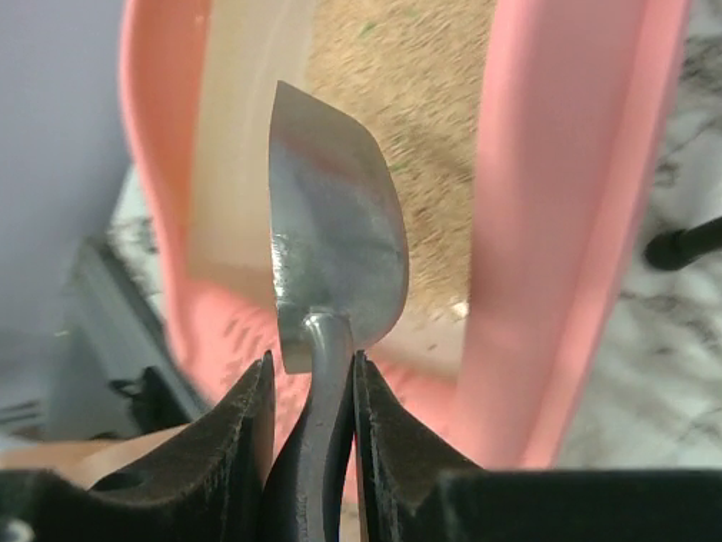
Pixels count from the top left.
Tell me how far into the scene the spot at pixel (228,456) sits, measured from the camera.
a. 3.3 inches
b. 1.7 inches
a. 3.3 inches
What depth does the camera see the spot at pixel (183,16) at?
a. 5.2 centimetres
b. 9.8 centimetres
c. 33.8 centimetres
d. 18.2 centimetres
c. 33.8 centimetres
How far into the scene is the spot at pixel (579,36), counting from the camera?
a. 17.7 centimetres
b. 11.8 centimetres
a. 17.7 centimetres
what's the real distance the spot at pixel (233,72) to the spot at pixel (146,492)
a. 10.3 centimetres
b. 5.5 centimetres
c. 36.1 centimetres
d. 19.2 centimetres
c. 36.1 centimetres
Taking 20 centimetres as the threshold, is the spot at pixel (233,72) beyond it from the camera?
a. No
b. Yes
b. Yes
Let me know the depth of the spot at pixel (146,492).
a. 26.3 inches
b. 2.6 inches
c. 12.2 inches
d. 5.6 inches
b. 2.6 inches
